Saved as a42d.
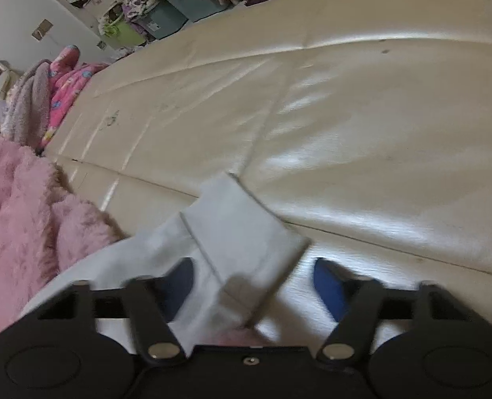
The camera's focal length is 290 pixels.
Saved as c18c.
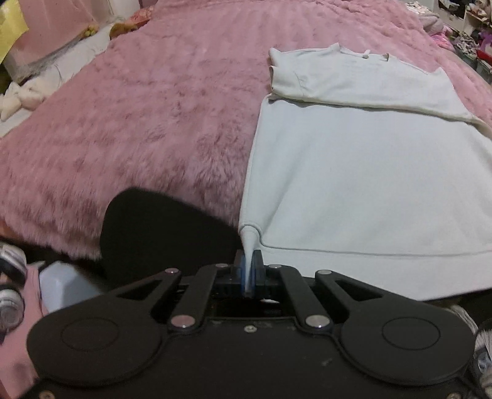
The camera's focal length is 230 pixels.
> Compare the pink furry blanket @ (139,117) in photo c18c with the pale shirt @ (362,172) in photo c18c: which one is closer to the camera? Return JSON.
{"answer": "pale shirt"}
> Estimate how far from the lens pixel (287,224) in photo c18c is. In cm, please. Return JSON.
{"answer_cm": 23.8}
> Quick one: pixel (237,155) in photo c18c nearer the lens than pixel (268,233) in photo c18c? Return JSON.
{"answer": false}
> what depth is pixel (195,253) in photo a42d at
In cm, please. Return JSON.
{"answer_cm": 17.6}
